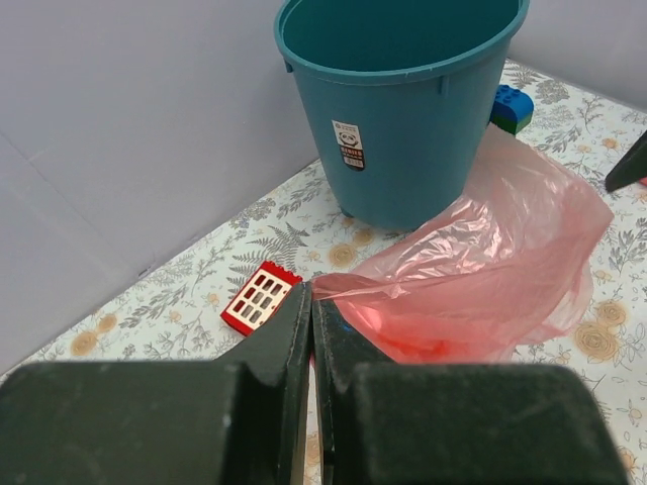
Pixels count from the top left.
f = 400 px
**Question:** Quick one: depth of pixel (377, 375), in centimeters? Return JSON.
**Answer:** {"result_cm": 3.3}

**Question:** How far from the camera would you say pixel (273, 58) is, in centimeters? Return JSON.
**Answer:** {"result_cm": 54.3}

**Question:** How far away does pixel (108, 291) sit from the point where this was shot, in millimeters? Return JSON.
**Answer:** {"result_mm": 594}

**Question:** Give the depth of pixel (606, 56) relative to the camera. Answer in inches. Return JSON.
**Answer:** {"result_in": 25.3}

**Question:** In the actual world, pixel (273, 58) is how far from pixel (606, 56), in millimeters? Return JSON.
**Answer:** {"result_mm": 546}

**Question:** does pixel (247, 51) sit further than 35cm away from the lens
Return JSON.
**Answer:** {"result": true}

